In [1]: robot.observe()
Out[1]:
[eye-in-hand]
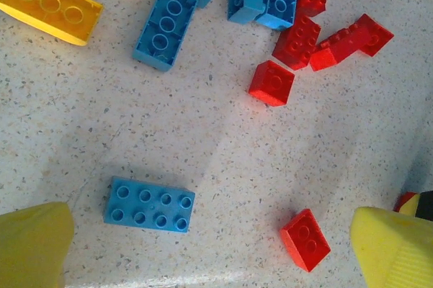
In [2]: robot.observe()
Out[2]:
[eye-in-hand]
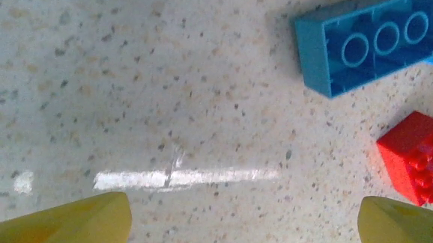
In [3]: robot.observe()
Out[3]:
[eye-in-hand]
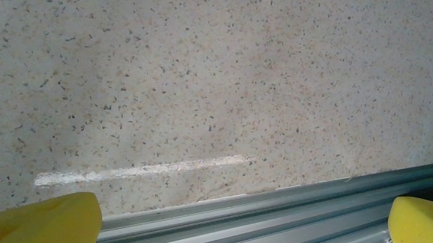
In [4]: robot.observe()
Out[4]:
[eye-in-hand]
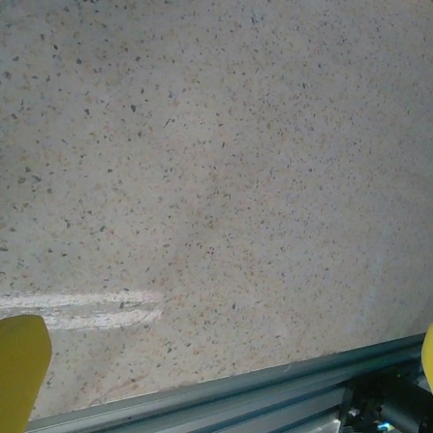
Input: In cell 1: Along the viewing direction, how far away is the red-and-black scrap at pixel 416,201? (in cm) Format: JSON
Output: {"estimate_cm": 28.7}
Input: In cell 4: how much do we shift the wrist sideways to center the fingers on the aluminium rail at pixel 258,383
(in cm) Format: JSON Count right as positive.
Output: {"right_cm": 2.3}
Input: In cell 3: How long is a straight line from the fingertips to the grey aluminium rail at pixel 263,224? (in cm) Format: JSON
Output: {"estimate_cm": 23.3}
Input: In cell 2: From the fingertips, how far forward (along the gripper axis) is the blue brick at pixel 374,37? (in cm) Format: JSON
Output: {"estimate_cm": 4.8}
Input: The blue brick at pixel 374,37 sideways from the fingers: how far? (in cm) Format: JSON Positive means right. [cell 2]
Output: {"right_cm": 5.2}
